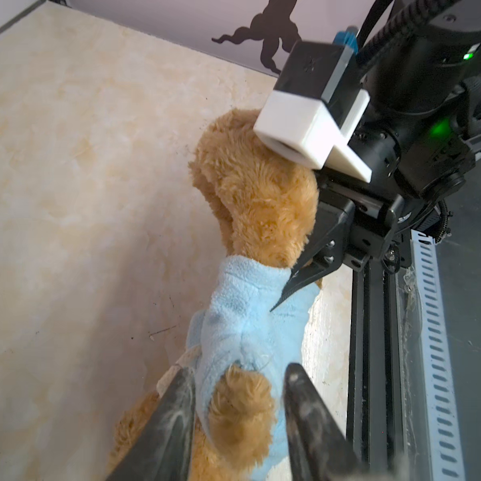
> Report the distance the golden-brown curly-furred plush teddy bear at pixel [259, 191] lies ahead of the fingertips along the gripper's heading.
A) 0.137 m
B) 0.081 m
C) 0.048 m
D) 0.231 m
B
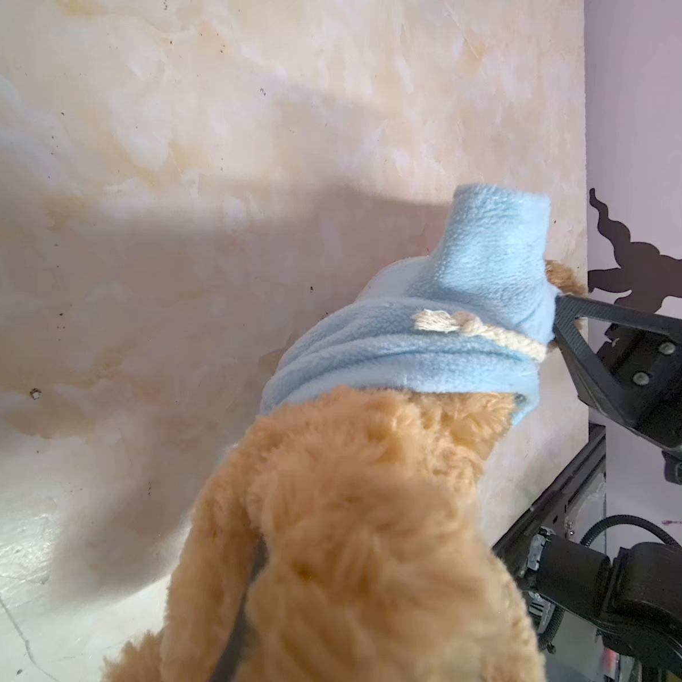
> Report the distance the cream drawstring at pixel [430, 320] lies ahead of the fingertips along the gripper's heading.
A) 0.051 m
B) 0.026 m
A
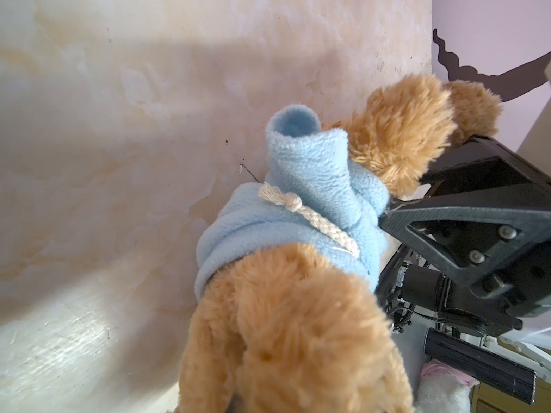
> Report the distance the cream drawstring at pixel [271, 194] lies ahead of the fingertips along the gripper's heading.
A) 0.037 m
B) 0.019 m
A
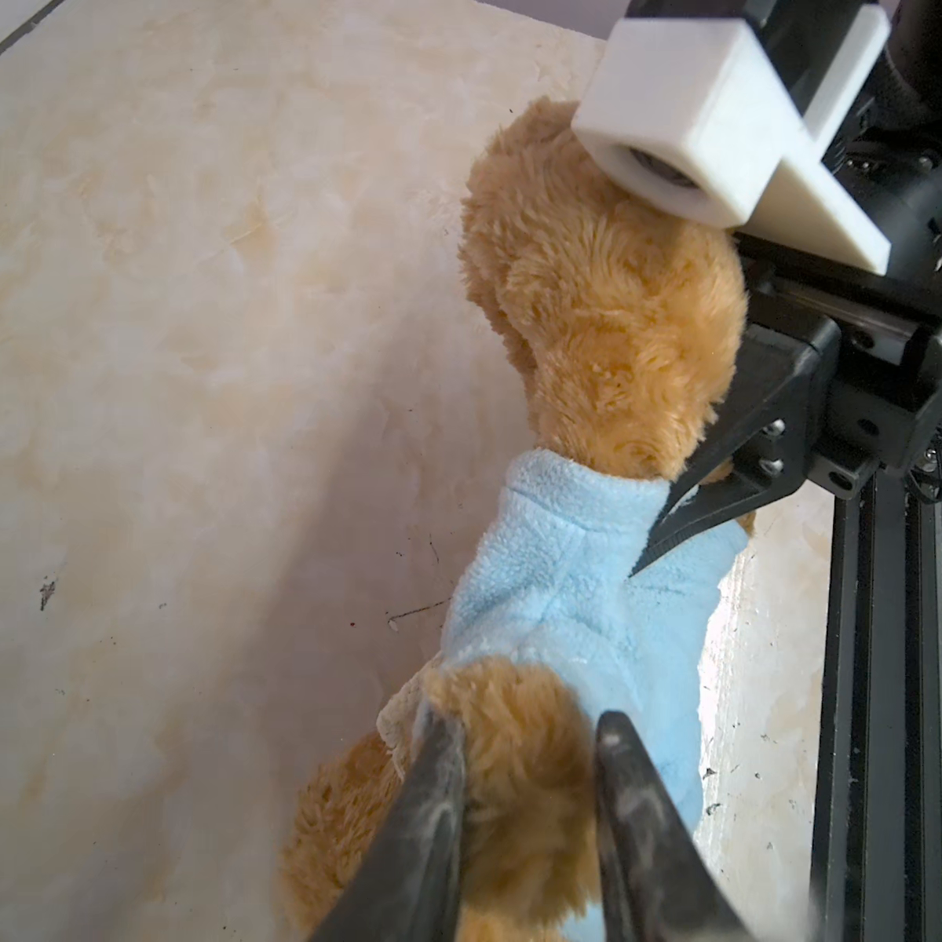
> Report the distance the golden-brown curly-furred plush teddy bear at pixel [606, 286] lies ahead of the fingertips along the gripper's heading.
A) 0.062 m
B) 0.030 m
A
